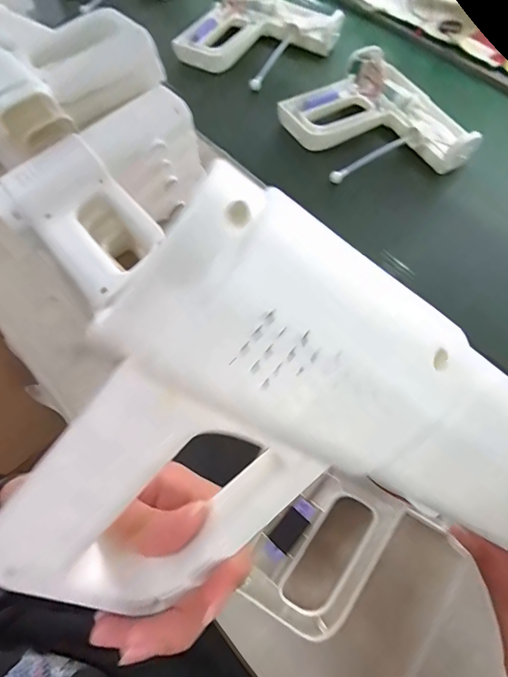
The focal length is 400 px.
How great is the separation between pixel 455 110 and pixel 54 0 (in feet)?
2.247

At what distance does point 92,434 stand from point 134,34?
42.7cm

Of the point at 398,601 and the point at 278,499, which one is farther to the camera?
the point at 398,601

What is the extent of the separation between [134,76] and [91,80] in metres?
0.044

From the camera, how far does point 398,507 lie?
1.072 feet

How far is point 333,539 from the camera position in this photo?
0.343 meters

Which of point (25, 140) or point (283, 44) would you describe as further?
point (283, 44)

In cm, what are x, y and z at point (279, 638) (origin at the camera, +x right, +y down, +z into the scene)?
(2.0, 23.2, 31.4)

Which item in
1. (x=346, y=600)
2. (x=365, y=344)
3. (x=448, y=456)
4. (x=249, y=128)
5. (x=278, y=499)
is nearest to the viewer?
(x=365, y=344)

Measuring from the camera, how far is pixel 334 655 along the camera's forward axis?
1.017 feet

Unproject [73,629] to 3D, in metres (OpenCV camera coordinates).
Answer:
(-0.170, 0.274, 0.381)

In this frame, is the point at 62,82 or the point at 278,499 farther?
the point at 62,82

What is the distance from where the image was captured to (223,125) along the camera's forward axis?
67.8 cm

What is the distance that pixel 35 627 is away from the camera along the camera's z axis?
377 millimetres

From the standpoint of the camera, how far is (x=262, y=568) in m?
0.319

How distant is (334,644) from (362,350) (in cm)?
30.8

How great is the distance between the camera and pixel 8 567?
0.160 meters

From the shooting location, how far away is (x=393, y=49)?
67.7 centimetres

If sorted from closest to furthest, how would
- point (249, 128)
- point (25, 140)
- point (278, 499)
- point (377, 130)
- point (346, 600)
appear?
point (278, 499)
point (346, 600)
point (25, 140)
point (377, 130)
point (249, 128)

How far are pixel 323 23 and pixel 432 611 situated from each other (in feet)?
2.518

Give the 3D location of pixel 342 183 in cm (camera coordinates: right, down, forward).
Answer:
(11.7, -20.5, 53.6)

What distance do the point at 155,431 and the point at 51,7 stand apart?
83.5 centimetres

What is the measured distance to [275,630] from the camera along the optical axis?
31.4 cm
